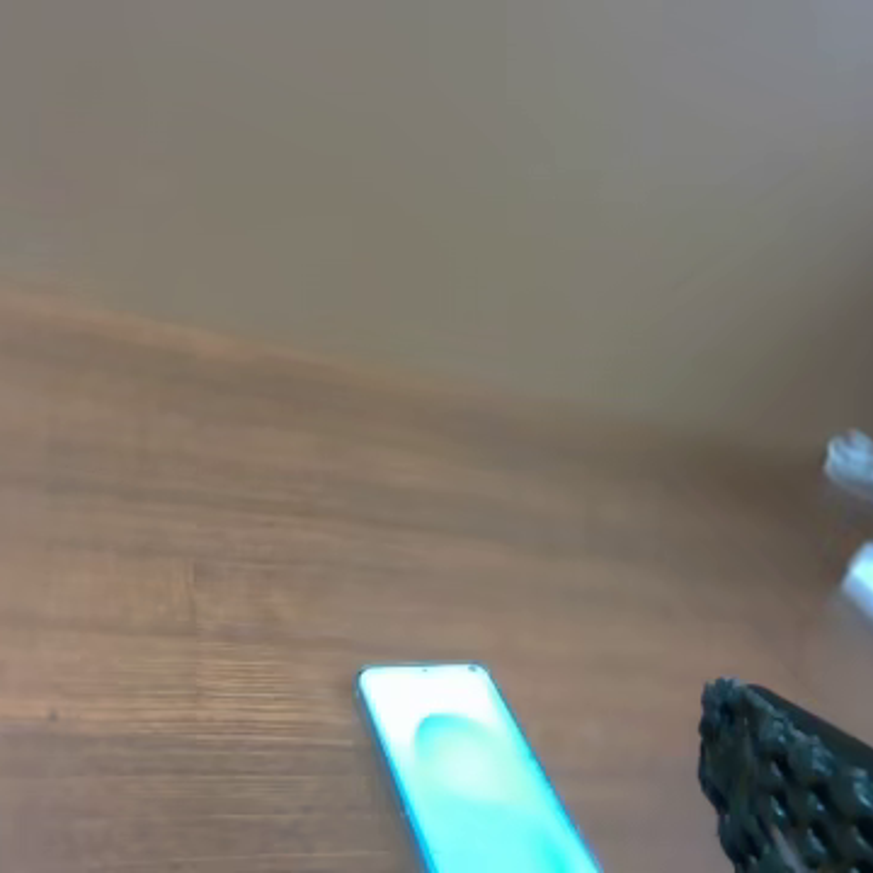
the phone near (488, 820) left-right relation to gripper = right
gripper advance to level with the phone near (488, 820) (inches) = 5.3
Wrist camera up/down from the gripper's centerline toward the phone near (488, 820) = down
